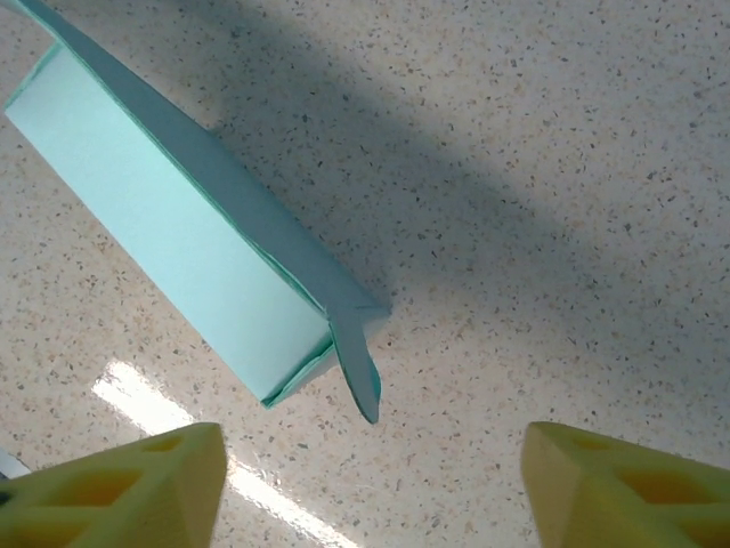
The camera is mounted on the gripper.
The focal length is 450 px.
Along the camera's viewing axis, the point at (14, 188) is 0.272 m out.
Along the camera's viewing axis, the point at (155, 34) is 0.275 m out.
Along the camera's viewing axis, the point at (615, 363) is 0.231 m out.
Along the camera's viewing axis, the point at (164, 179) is 0.153 m out.
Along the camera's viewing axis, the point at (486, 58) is 0.255 m out.
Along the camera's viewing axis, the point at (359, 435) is 0.238 m out.
